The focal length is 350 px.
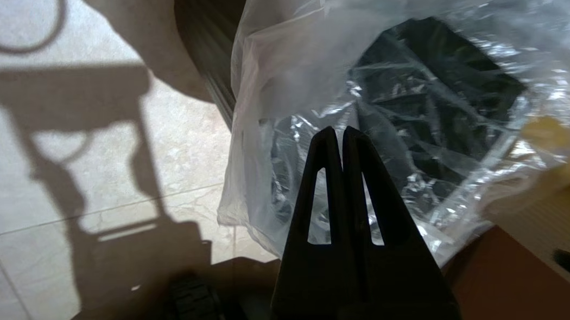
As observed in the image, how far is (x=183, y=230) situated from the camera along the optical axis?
0.578 meters

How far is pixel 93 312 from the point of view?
1.908 feet

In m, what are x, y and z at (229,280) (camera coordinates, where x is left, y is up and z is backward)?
(0.110, -0.237, -0.708)

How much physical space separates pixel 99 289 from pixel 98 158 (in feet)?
0.784

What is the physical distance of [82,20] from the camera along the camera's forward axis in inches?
14.37

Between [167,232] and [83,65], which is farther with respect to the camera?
[167,232]

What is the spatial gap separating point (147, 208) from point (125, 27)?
253 mm

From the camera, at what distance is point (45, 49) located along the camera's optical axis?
364 millimetres

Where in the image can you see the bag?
(297, 53)

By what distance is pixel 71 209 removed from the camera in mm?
468

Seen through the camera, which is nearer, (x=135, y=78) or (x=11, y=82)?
(x=11, y=82)

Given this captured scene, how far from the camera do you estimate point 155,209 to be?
20.86 inches

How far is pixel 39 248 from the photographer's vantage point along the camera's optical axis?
0.479 metres

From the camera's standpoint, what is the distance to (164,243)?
1.881 ft

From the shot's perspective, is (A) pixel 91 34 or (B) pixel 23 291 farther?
(B) pixel 23 291

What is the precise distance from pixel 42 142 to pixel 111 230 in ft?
0.526

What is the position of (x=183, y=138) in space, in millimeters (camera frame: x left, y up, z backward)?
(138, 30, -489)

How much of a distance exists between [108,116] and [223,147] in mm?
158
